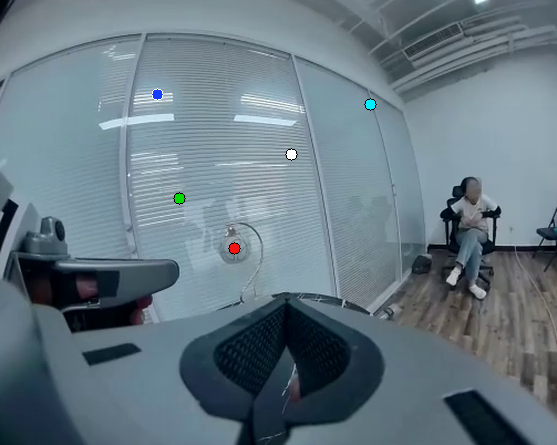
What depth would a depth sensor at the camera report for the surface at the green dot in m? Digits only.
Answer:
0.720
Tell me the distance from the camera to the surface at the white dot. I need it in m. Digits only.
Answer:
1.000
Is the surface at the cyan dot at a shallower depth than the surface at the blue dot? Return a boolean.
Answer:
False
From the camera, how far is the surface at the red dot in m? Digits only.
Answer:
0.633
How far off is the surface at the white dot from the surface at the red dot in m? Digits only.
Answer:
0.690
